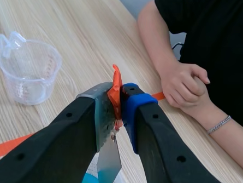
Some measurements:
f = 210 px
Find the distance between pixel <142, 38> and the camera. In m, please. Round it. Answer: Estimated at 0.63 m.
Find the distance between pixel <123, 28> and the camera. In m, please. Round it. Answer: Estimated at 0.65 m.
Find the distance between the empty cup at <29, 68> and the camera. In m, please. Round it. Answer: Estimated at 0.42 m.
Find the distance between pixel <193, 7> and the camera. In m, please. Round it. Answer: Estimated at 0.57 m.
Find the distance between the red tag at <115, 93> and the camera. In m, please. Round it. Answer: Estimated at 0.12 m.
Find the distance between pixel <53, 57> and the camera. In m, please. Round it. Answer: Estimated at 0.39 m.
